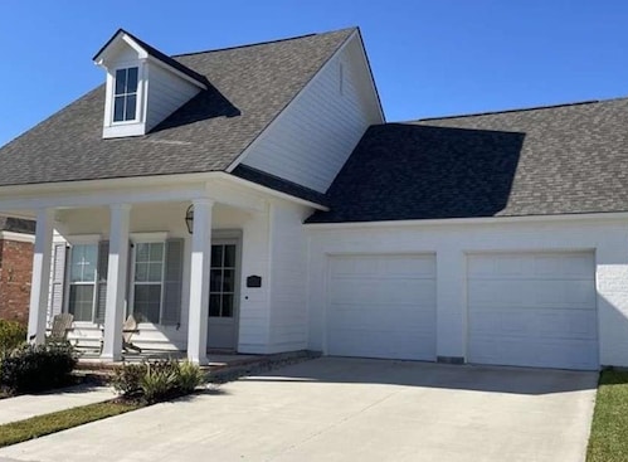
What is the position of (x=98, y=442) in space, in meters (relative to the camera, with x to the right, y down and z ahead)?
(-2.39, 2.34, 7.08)

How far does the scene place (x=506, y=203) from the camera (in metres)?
13.4

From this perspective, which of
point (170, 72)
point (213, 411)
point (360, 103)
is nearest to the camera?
point (213, 411)

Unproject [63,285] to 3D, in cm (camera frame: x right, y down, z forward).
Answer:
(-638, 138, 1627)

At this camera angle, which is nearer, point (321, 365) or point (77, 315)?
point (321, 365)

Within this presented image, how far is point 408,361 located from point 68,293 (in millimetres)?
8691

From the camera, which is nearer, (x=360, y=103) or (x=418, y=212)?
(x=418, y=212)

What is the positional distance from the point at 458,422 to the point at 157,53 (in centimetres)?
1025

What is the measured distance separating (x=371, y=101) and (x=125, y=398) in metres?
12.0

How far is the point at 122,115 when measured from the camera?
14.2 m

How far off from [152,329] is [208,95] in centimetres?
562

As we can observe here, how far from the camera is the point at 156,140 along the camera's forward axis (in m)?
13.2

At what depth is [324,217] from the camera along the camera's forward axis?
48.5ft

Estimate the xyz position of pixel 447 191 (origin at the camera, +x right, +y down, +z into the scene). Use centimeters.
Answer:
(297, -87, 1445)

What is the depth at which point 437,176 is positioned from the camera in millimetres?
15175

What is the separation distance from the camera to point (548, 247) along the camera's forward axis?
12830 mm

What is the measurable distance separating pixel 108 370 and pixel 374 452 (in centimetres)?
631

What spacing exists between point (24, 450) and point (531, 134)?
13.3 m

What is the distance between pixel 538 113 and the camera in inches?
666

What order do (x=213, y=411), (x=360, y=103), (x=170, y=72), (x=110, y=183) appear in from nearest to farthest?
(x=213, y=411) → (x=110, y=183) → (x=170, y=72) → (x=360, y=103)

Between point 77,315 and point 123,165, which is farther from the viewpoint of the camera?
point 77,315

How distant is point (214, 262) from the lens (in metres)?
14.3

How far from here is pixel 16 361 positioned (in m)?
10.1
